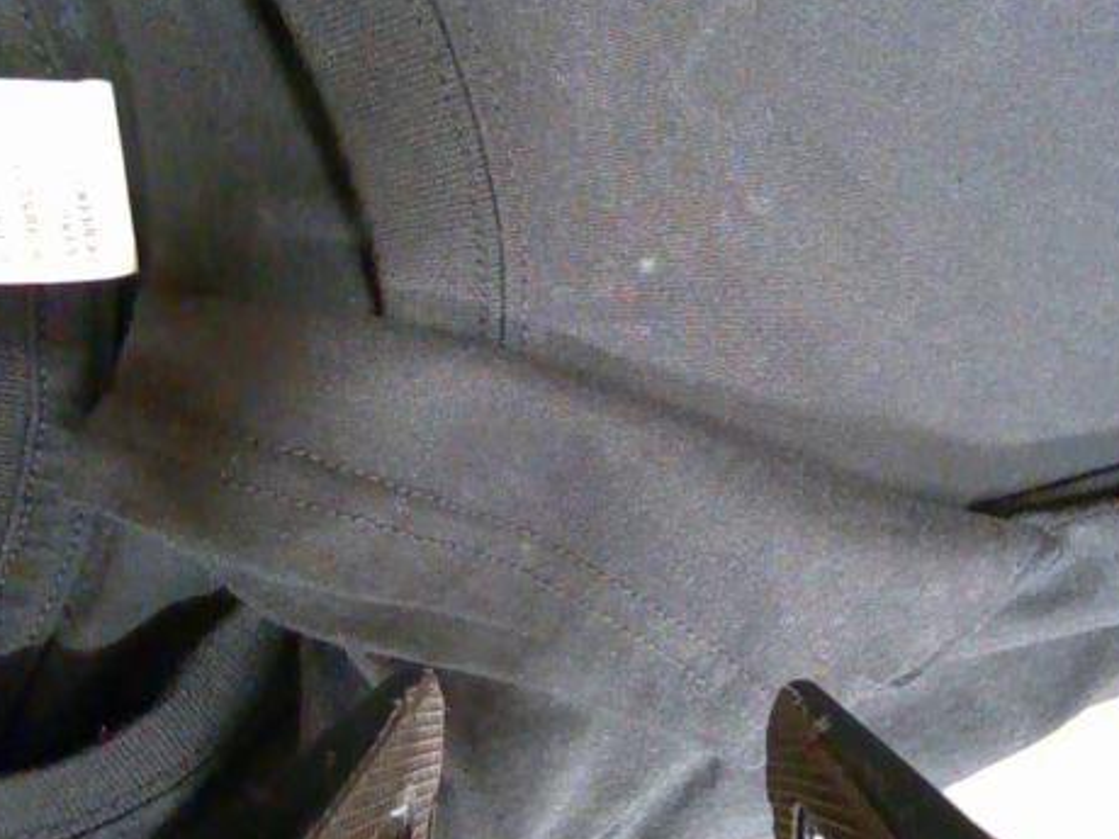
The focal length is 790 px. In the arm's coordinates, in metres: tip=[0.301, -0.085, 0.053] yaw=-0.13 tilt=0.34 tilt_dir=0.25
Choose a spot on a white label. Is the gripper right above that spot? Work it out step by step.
White label: at (10, 229)
Where the gripper would land: (523, 544)
Offset right in the picture ≈ -0.069 m
Offset up in the picture ≈ 0.052 m
Picture right, in the arm's axes = (cos(yaw), sin(yaw)) = (cos(-0.13), sin(-0.13)) = (0.992, -0.130)
Picture up, in the arm's axes = (-sin(yaw), cos(yaw)) = (0.130, 0.992)
Move = offset right × picture right + offset up × picture up = -0.069 × (0.992, -0.130) + 0.052 × (0.130, 0.992) = (-0.062, 0.061) m
Goal = tip + move = (0.301, -0.085) + (-0.062, 0.061) = (0.239, -0.024) m
Distance to move = √((-0.062)² + 0.061²) = 0.087 m
Lined up (within 0.02 m)? 0.087 ≥ 0.02, so no
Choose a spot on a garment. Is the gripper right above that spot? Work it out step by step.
Garment: at (626, 341)
Where the gripper would land: (523, 544)
Offset right in the picture ≈ 0.022 m
Offset up in the picture ≈ 0.031 m
Picture right, in the arm's axes = (cos(yaw), sin(yaw)) = (cos(-0.13), sin(-0.13)) = (0.992, -0.130)
Picture up, in the arm's axes = (-sin(yaw), cos(yaw)) = (0.130, 0.992)
Move = offset right × picture right + offset up × picture up = 0.022 × (0.992, -0.130) + 0.031 × (0.130, 0.992) = (0.026, 0.028) m
Goal = tip + move = (0.301, -0.085) + (0.026, 0.028) = (0.327, -0.057) m
Distance to move = √(0.026² + 0.028²) = 0.038 m
Lined up (within 0.02 m)? 0.038 ≥ 0.02, so no
